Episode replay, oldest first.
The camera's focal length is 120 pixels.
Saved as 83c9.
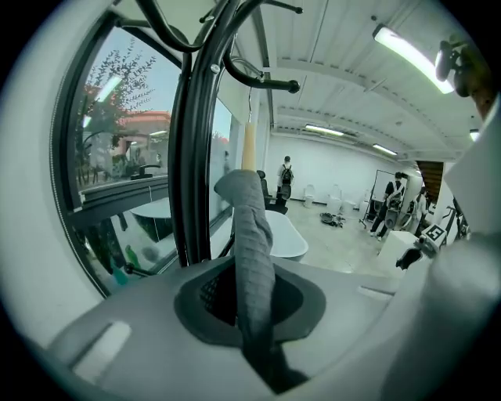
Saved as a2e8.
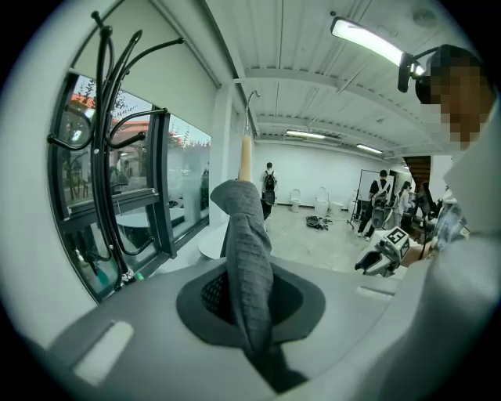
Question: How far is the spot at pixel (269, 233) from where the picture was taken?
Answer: around 2.50 m

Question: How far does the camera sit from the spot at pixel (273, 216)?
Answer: around 3.48 m

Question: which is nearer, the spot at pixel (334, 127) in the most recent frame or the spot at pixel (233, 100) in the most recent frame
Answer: the spot at pixel (233, 100) in the most recent frame

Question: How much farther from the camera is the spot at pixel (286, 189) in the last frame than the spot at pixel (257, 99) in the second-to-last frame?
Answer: 3.06 m

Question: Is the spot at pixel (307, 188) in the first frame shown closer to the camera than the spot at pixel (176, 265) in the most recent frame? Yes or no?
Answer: no

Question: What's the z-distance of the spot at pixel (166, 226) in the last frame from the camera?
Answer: around 0.89 m

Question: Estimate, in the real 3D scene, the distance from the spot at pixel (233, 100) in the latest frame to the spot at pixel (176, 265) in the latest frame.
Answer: around 2.53 m

